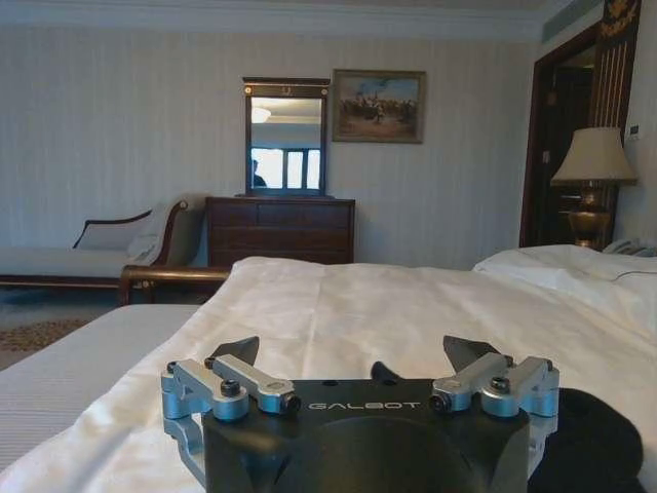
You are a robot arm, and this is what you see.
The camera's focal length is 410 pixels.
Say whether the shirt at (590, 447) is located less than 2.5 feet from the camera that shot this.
yes
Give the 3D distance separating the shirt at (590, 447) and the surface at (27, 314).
11.4 feet
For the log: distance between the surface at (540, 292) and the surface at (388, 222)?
8.2 feet
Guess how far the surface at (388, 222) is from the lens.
12.0 feet
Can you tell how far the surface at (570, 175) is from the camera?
7.6 feet
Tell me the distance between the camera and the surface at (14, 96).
11.3 feet
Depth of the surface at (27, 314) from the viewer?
9.4 feet
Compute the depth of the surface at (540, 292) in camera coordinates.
3.9 feet
